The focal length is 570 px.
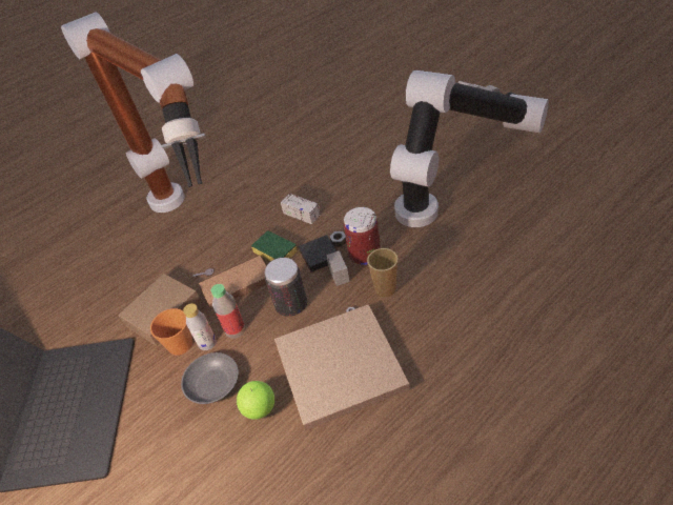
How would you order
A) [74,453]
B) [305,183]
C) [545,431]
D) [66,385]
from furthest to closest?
[305,183]
[66,385]
[74,453]
[545,431]

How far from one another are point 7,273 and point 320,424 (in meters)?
1.042

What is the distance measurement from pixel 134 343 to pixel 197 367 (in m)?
0.198

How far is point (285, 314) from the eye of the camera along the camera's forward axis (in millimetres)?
1360

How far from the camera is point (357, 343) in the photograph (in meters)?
1.262

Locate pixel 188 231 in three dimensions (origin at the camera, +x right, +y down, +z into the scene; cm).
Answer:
(-42.3, -5.9, 162.8)

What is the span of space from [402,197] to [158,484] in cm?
92.0

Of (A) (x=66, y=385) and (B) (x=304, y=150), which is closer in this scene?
(A) (x=66, y=385)

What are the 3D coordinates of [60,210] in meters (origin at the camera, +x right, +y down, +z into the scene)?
(-0.862, -0.130, 1.774)

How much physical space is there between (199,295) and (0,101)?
1528mm

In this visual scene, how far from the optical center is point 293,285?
4.258 ft

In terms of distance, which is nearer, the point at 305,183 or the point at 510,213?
the point at 510,213

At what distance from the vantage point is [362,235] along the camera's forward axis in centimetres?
137.1

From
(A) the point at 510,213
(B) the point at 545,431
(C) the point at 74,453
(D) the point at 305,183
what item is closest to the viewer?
(B) the point at 545,431

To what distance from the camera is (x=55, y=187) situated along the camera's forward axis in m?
1.862

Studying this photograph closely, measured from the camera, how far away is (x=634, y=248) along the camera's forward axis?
4.516 feet

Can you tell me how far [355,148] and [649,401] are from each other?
1.074 meters

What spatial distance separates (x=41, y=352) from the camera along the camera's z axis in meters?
1.375

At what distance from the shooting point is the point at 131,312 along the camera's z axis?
1.381 metres

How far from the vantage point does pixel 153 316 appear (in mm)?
1365

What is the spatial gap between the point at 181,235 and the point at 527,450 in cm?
106.2

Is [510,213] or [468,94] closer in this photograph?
[468,94]

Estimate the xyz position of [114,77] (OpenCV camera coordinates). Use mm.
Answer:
(-563, -443, 1437)
